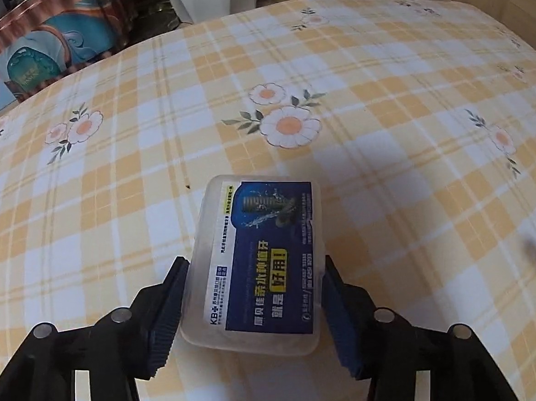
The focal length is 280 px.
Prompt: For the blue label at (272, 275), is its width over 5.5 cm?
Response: No

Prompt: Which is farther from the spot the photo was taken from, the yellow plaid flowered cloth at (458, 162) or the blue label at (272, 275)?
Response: The yellow plaid flowered cloth

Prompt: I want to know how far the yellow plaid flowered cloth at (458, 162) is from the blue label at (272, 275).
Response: 148 mm

